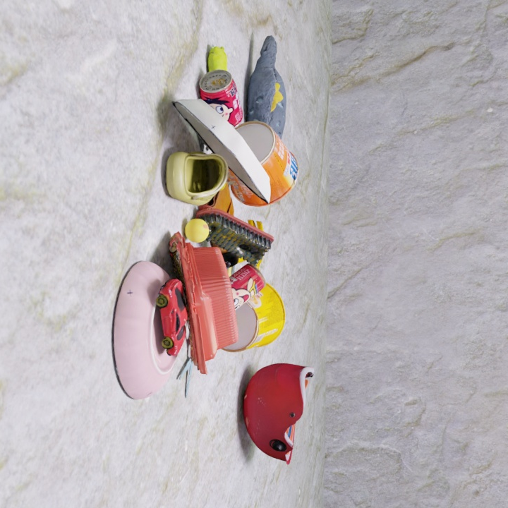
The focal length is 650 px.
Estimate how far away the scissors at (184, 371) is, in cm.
111.0
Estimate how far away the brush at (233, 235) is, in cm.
115.5
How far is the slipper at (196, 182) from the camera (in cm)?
105.7
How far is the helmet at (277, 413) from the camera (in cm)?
148.7
